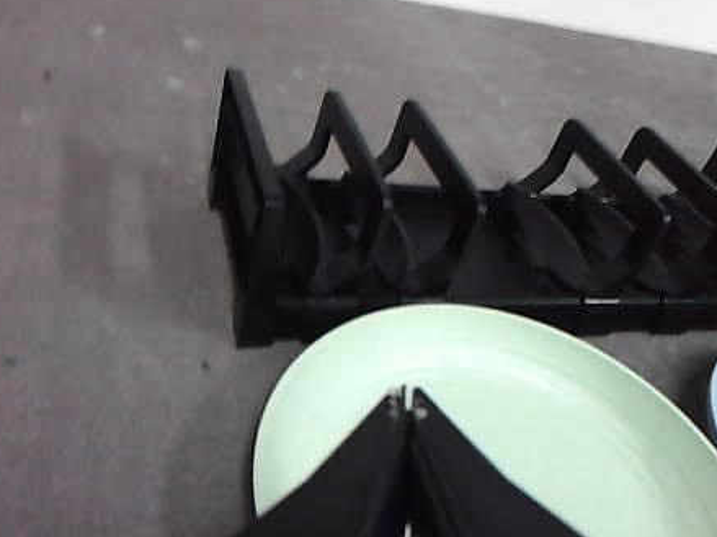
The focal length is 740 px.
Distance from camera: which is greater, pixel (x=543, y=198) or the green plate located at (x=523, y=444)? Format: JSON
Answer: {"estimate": "pixel (x=543, y=198)"}
